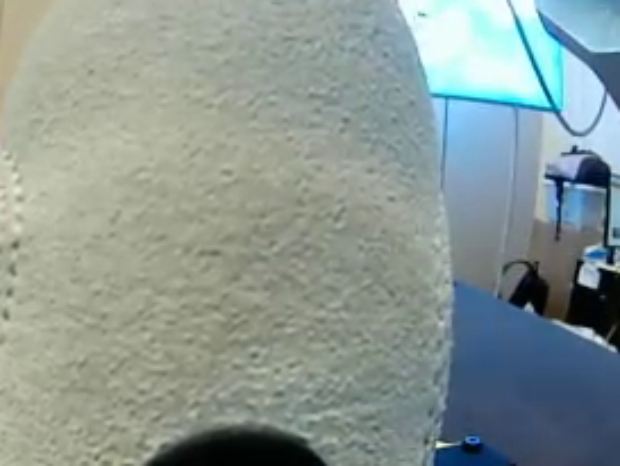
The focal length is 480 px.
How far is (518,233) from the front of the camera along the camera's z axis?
282.1 cm

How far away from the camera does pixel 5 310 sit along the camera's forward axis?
0.144 ft

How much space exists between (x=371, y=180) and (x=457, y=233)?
8.985 feet

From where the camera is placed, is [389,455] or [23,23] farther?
[23,23]

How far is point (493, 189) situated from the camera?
2.678 metres

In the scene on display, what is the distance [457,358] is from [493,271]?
273.1 centimetres

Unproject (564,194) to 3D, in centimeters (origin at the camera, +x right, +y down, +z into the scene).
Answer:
(161.2, -22.9, 268.6)

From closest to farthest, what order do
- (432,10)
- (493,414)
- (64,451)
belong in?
(64,451), (493,414), (432,10)

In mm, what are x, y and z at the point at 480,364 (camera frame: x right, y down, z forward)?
(104, 74, 264)

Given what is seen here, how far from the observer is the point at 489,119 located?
2.593m

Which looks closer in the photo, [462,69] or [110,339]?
[110,339]

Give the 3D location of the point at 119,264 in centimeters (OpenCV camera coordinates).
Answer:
(-1.9, 0.3, 4.6)

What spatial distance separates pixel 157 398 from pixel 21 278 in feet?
0.065

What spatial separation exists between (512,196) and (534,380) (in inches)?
105.37

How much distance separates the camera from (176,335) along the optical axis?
0.047 meters

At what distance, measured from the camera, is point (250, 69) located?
5.3 cm

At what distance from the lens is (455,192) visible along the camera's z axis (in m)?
2.608

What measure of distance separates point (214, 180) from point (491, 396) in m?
0.221

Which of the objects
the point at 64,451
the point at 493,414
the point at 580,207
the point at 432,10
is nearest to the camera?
the point at 64,451

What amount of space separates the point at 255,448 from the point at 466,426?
6.90 inches

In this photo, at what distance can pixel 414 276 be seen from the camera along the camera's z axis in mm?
58

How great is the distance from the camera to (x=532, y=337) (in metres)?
0.321

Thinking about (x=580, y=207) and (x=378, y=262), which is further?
(x=580, y=207)
